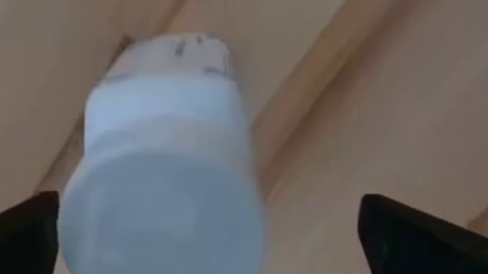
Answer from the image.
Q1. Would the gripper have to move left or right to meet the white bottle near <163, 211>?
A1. Going by the photo, left.

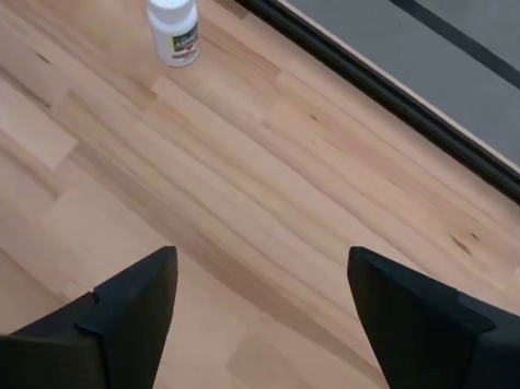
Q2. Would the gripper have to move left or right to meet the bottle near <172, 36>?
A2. Going by the photo, left.

